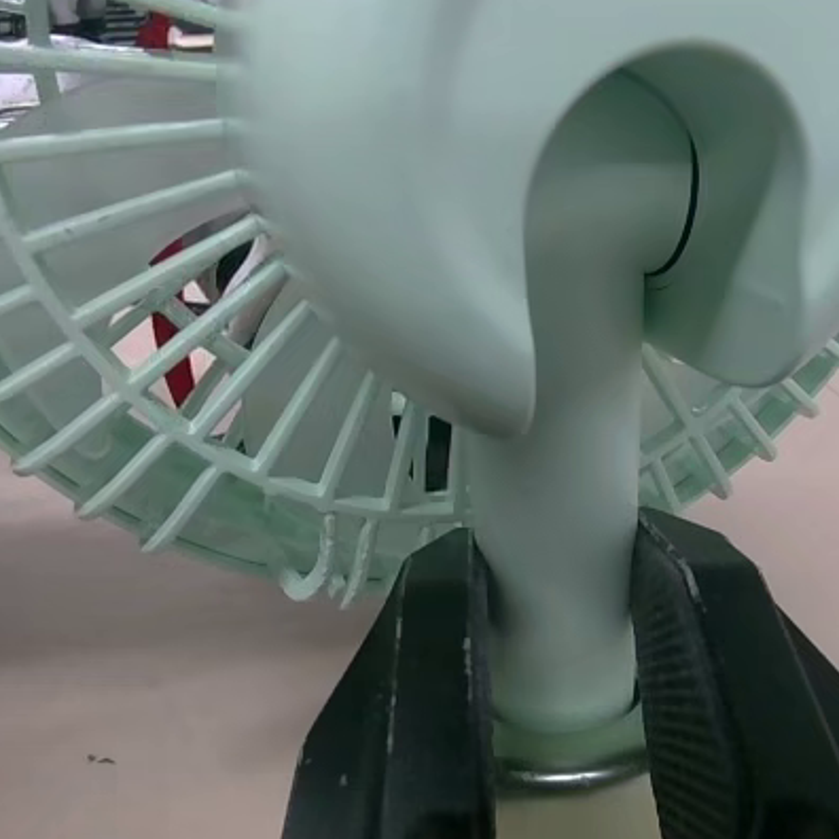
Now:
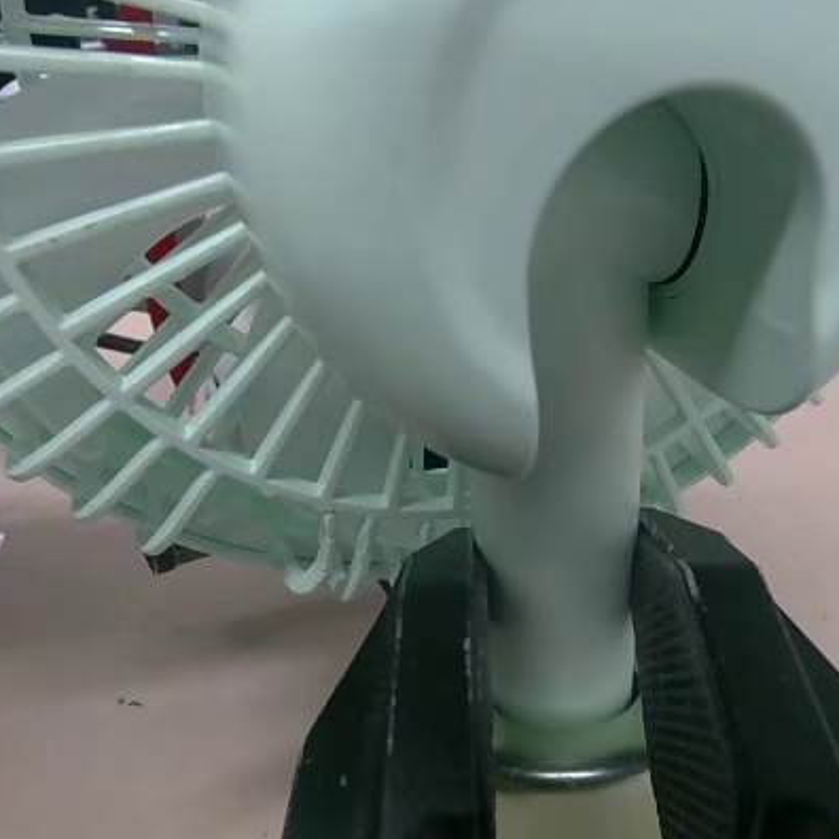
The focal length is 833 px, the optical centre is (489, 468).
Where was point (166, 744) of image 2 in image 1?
[140, 801]
